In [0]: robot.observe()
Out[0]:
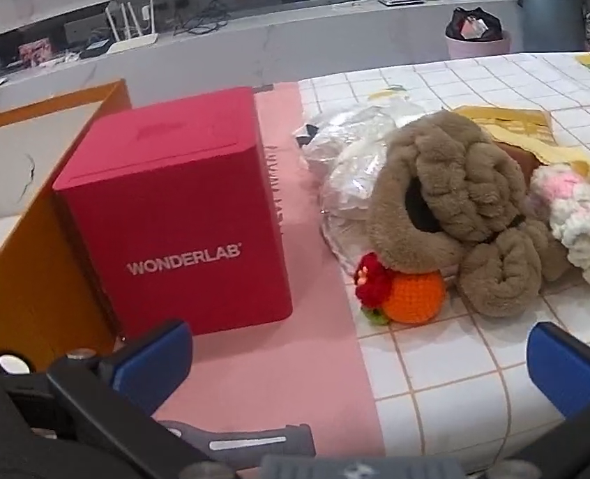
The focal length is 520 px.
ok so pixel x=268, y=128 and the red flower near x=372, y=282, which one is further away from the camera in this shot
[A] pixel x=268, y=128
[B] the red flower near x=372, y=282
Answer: A
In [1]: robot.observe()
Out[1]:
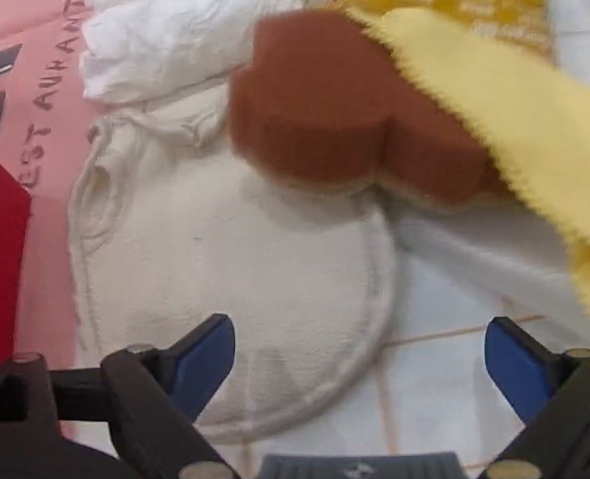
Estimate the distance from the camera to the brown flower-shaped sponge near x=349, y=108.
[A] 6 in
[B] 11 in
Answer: A
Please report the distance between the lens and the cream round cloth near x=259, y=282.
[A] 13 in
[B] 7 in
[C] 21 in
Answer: B
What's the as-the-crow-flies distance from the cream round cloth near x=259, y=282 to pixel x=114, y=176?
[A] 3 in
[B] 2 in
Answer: A
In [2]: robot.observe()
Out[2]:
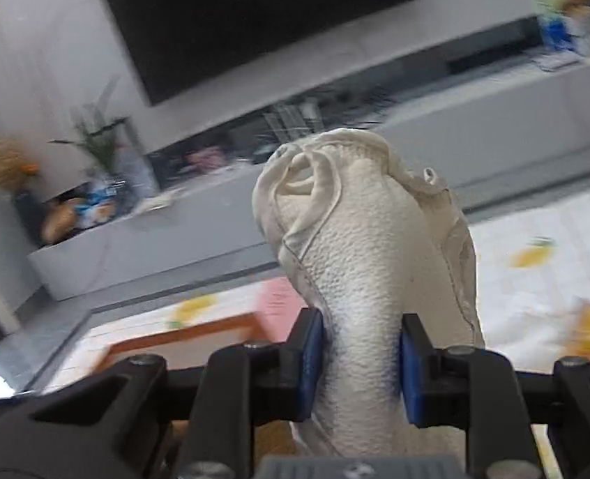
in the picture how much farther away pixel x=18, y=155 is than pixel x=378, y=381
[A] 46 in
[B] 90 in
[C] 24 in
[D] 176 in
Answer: B
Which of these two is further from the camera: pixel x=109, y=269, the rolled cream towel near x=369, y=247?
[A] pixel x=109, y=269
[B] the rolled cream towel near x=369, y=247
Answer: A
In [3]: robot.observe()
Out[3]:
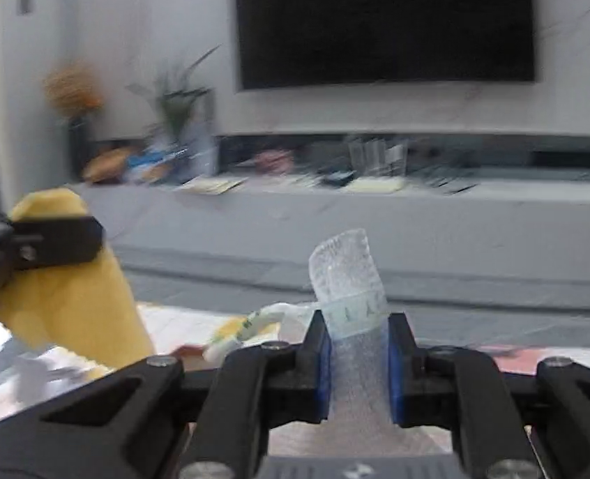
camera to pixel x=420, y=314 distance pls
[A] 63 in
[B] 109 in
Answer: A
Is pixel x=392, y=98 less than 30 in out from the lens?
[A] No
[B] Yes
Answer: A
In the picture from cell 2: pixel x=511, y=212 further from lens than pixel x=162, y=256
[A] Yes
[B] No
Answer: B
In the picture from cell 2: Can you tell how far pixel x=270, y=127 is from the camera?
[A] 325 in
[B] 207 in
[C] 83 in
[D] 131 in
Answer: C
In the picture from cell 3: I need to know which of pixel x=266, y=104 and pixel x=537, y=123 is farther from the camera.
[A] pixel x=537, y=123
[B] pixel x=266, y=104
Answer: B
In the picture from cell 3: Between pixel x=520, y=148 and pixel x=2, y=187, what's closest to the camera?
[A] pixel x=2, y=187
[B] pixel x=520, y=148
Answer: B
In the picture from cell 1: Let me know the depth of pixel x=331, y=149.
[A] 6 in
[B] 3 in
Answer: A
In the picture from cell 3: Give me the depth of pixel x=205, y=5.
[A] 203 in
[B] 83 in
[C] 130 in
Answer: B
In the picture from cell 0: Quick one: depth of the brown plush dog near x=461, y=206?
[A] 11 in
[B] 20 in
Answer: A
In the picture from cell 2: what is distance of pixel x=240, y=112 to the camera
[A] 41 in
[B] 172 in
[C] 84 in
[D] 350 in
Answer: C
